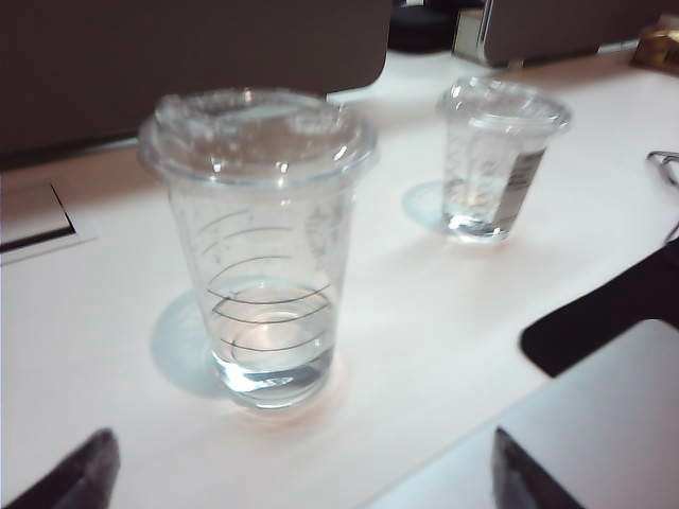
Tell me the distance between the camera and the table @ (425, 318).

32.7 cm.

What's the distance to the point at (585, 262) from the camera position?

39.2 cm.

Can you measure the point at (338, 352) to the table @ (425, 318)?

6.8 cm.

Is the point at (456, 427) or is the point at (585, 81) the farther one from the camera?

The point at (585, 81).

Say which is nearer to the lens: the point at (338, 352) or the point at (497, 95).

The point at (338, 352).

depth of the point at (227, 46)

51.1 cm.

